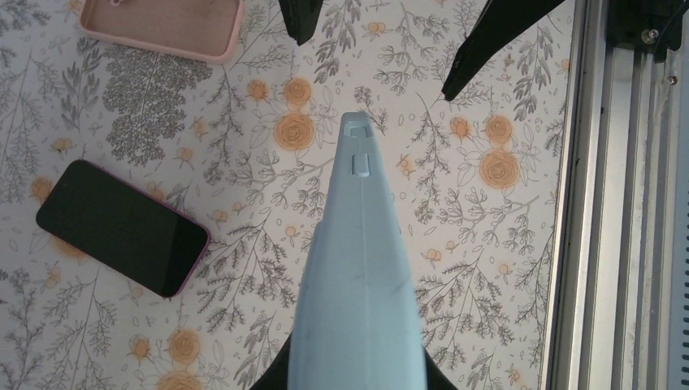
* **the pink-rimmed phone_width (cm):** 7.0
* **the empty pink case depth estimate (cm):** 34.7
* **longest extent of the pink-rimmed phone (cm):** 14.9
